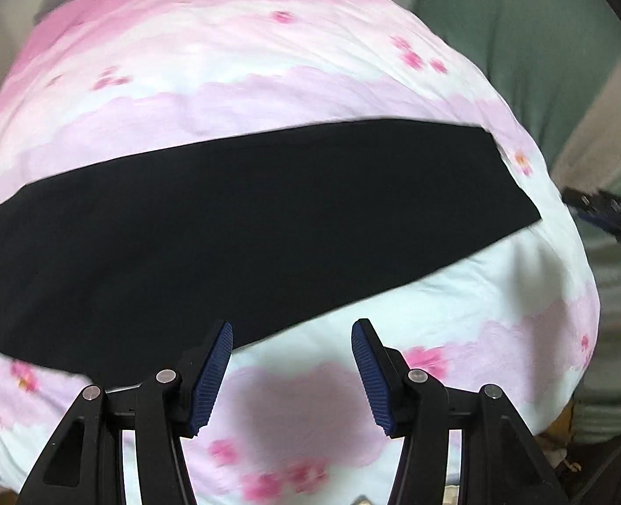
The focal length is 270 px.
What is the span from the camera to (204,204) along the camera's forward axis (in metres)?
0.260

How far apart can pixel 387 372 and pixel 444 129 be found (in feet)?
1.252

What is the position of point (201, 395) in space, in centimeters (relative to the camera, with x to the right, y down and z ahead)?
(-3.4, 4.5, 7.0)

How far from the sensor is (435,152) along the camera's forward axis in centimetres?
31.9

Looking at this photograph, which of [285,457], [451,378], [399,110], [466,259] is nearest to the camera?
[285,457]

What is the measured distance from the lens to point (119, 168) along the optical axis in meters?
0.261

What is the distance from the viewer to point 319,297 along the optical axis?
24.8 centimetres

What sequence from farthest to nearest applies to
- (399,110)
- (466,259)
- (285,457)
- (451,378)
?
1. (399,110)
2. (466,259)
3. (451,378)
4. (285,457)

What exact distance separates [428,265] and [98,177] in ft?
1.351

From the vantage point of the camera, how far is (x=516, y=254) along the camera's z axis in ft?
0.953

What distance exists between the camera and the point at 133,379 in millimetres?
198

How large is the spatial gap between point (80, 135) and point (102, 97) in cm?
7.8

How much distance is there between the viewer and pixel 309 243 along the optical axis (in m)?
0.262

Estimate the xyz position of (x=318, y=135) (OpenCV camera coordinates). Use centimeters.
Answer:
(1.1, -14.0, 30.0)

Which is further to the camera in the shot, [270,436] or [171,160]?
[171,160]

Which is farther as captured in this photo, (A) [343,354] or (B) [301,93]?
(B) [301,93]

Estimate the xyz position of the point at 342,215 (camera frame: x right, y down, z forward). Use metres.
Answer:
(0.033, -0.038, 0.274)

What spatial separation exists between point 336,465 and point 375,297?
172 mm

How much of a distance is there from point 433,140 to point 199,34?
1.486ft

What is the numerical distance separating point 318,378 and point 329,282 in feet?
0.298

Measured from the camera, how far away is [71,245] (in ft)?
0.747

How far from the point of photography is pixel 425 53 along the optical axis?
0.368 metres

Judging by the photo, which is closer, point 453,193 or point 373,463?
point 373,463
